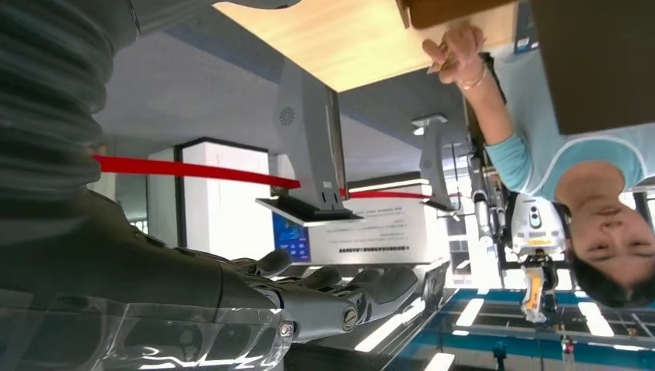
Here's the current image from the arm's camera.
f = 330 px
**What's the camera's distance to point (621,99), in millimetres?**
roughly 287 mm

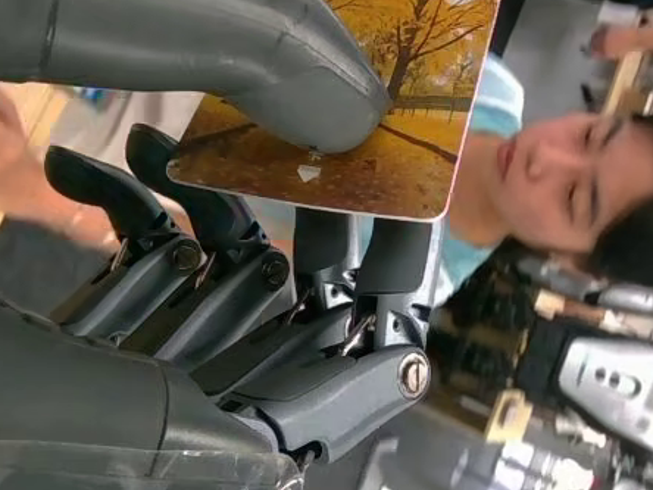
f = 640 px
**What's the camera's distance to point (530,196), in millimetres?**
roughly 616 mm

